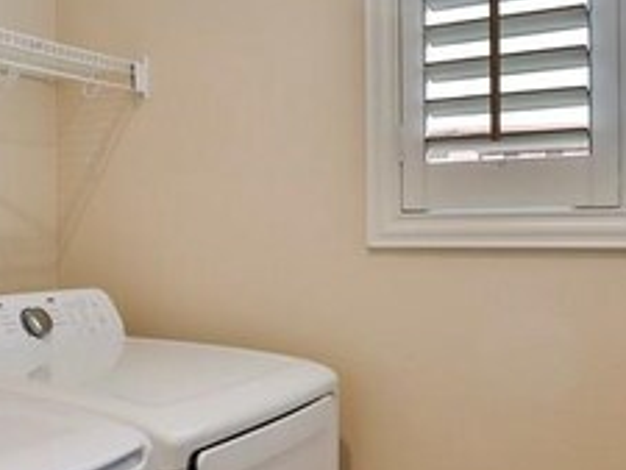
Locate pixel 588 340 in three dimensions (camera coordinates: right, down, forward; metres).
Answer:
(0.45, 0.18, 1.57)

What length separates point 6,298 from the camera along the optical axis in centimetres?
156

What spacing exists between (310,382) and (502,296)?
0.40m

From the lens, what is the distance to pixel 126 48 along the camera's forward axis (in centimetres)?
195

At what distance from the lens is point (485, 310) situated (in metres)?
1.63

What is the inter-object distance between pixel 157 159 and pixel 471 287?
0.76 m

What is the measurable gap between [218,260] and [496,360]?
61 cm

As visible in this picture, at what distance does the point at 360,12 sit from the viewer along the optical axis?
1.72 m

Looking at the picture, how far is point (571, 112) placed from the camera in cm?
160

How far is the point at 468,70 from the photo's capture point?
1.65 meters

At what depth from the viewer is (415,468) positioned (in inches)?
66.5

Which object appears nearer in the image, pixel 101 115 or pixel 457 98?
pixel 457 98

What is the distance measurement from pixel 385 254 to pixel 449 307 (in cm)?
16

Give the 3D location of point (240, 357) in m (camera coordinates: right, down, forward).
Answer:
(-0.14, 0.24, 1.59)

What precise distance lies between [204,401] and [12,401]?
0.93 ft

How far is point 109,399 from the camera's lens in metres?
1.16

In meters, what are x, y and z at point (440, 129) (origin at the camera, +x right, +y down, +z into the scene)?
(0.23, -0.20, 1.67)

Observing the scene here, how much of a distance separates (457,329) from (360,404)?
0.82 feet

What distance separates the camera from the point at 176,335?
74.7 inches

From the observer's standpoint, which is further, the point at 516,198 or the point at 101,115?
the point at 101,115

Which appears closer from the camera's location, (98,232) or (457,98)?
(457,98)
